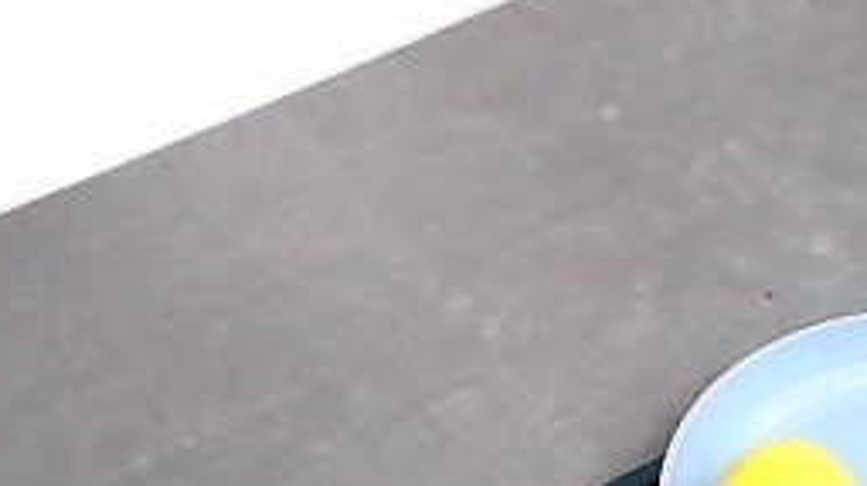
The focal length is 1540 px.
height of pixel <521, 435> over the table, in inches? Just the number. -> 0.0
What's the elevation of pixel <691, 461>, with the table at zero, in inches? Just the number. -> 1.0
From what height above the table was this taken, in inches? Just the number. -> 18.4
